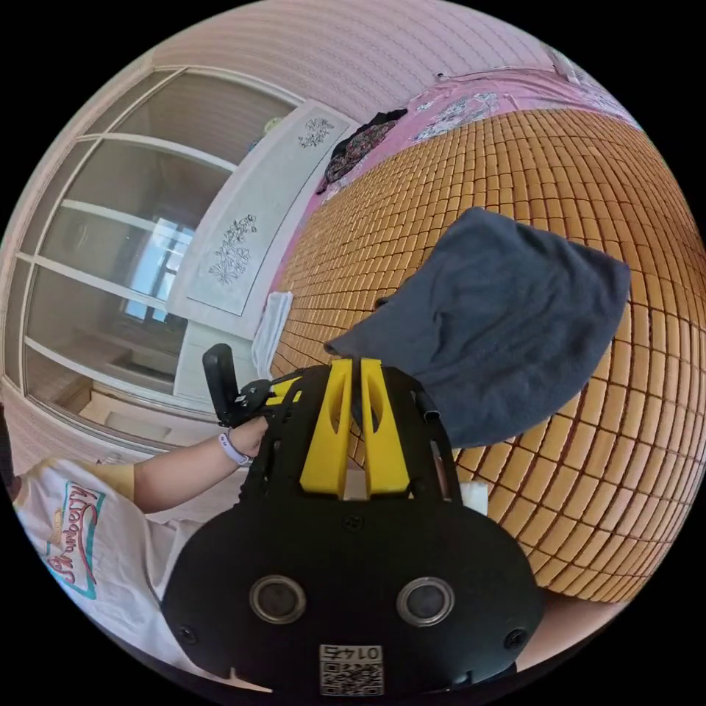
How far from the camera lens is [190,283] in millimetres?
760

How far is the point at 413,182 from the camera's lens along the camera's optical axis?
0.315 m

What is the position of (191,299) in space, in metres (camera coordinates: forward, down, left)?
(0.779, -0.289, 0.761)

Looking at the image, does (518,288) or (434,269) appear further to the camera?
(434,269)

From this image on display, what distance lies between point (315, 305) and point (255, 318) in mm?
622

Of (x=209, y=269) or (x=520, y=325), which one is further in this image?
(x=209, y=269)

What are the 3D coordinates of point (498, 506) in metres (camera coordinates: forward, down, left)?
(0.115, 0.117, -0.119)

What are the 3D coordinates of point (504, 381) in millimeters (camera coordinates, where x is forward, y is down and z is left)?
(138, 16, -122)

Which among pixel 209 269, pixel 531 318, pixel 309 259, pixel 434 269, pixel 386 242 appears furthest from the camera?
pixel 209 269

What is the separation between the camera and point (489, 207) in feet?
0.619

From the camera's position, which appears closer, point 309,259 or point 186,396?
point 309,259

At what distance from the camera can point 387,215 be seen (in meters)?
0.349

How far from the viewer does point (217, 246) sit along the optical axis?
778 mm

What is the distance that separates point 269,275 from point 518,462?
109.4 centimetres

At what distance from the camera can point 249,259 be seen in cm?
86.4

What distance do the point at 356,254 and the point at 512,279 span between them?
1.031 ft

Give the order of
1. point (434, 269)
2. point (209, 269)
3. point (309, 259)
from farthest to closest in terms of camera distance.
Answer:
point (209, 269), point (309, 259), point (434, 269)

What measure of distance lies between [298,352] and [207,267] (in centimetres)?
76.8

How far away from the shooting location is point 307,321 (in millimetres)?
475

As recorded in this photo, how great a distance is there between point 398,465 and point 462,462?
0.437 ft

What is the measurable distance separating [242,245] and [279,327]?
598 millimetres

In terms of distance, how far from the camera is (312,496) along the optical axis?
0.056 metres

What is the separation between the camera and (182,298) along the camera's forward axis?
0.757m
